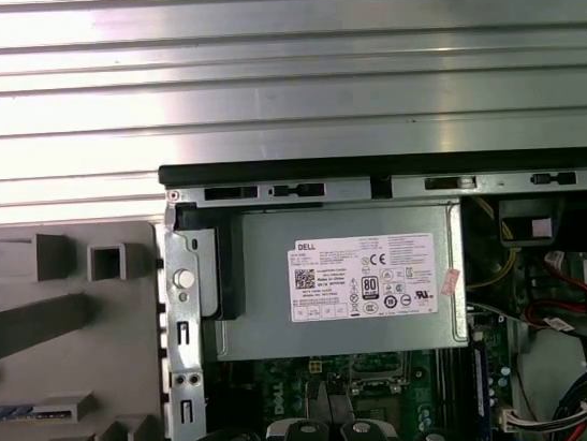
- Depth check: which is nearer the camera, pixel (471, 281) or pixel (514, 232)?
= pixel (514, 232)
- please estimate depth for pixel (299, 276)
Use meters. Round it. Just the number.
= 0.22
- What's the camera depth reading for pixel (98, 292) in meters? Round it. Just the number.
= 0.37
